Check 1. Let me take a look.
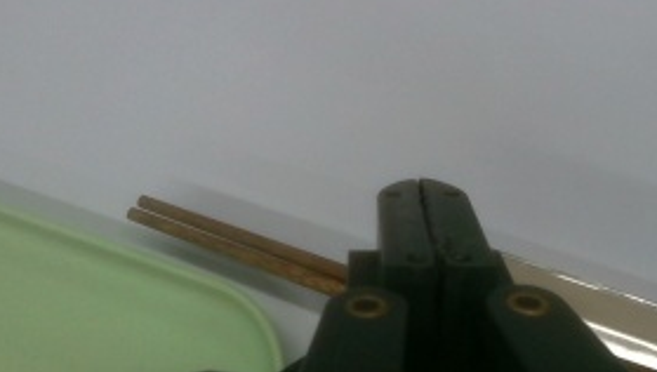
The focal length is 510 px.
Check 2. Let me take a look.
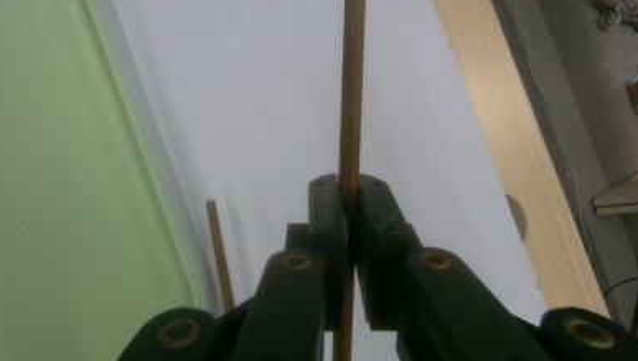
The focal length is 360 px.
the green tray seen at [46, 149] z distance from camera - 16.1 cm.
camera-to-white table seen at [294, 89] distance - 21.9 cm.
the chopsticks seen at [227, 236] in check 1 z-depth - 19.3 cm.
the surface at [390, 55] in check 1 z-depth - 21.2 cm.
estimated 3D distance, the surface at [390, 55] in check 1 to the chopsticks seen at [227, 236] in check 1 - 9.8 cm.
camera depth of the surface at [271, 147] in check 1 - 20.6 cm.
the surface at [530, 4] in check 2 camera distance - 104.1 cm.
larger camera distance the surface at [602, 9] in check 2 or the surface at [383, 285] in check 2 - The surface at [602, 9] in check 2.
